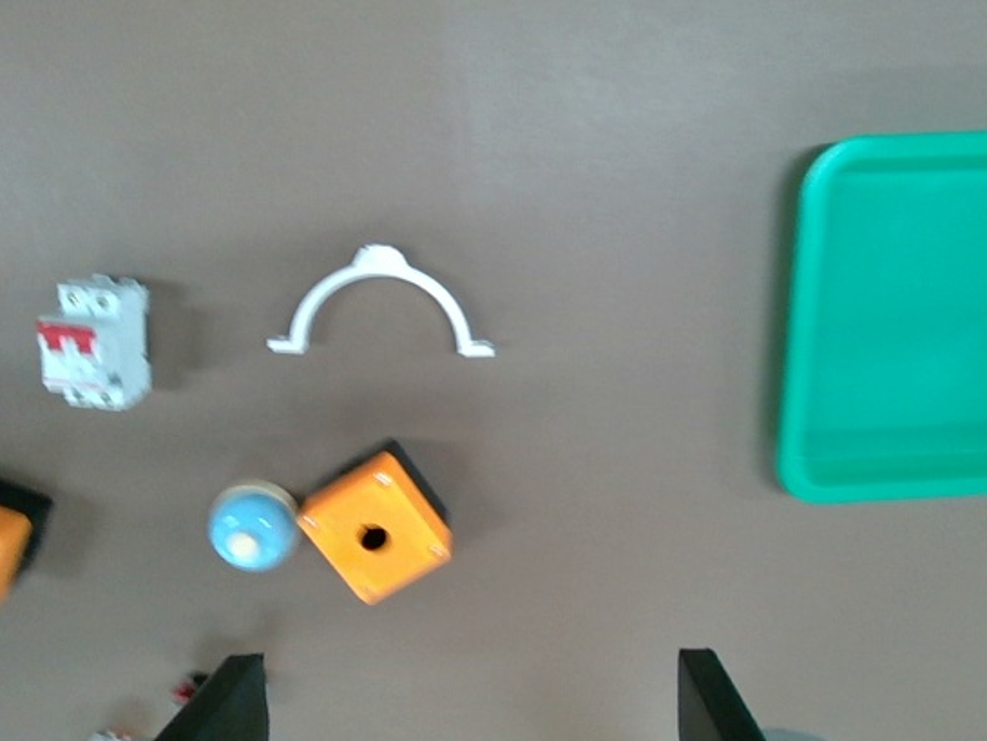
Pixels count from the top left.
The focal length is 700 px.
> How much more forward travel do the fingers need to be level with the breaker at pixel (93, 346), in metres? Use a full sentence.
In the gripper's forward direction, the gap from the tips to the breaker at pixel (93, 346) measures 0.276 metres.
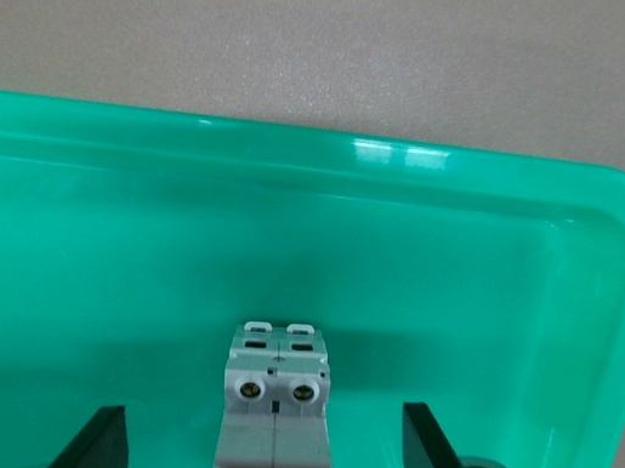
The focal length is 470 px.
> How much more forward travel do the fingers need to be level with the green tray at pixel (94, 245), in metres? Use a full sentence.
In the gripper's forward direction, the gap from the tips to the green tray at pixel (94, 245) measures 0.031 metres.
